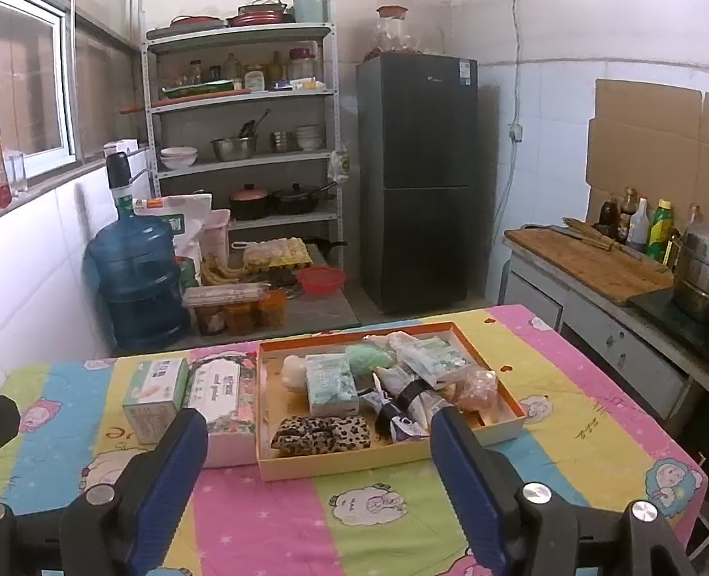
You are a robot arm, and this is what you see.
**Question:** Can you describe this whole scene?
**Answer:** A table with a colorful striped cartoon cloth stands in a kitchen, holding a shallow orange-edged box of small items and two cartons beside it. Two dark gripper arms reach in from the bottom of the view. Behind the table are a metal shelf of cookware and jars, a dark refrigerator, a blue water jug and a counter with bottles.

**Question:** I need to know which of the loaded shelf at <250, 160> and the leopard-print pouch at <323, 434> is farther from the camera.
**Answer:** The loaded shelf

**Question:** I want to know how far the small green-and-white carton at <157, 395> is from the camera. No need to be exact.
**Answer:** 0.4 meters

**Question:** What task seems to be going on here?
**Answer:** The grippers seem poised to handle or sort the small items in the shallow box, though nothing is being held yet.

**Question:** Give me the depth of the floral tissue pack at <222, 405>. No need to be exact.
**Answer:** 0.4 meters

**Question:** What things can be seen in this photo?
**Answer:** In view are two gripper arms, a striped cartoon tablecloth, a shallow box of packaged items, a leopard-print fabric item, two cartons, a blue water jug, a red basin, bananas, a metal shelf with pots and bowls, a dark refrigerator, a cutting board, bottles and cardboard.

